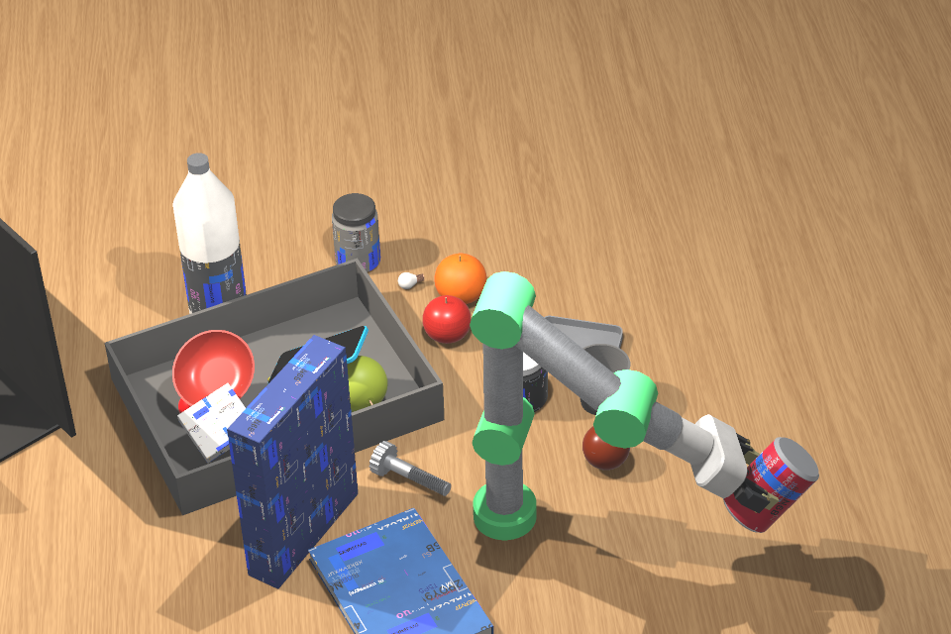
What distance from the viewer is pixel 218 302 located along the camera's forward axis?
3.112 metres

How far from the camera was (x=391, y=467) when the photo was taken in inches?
115.35

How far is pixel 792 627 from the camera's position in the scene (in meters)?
2.745

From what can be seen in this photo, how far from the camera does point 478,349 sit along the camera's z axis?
10.294 ft

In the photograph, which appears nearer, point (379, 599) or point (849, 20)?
point (379, 599)

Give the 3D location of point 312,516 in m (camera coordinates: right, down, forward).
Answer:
(-0.218, 0.267, 2.824)

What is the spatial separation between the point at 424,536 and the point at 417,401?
222mm

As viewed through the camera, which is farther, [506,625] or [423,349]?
[423,349]

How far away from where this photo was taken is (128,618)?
9.114 ft

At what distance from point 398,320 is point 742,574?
63.4 cm

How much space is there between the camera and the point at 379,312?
10.301 ft

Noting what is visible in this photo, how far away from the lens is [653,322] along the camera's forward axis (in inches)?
124.90

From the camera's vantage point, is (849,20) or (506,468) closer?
(506,468)

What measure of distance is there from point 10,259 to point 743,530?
1.038 m

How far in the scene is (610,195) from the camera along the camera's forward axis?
339.1 cm

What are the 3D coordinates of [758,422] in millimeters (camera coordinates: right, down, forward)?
(404, 151, 3016)

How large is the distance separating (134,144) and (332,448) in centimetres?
92.6
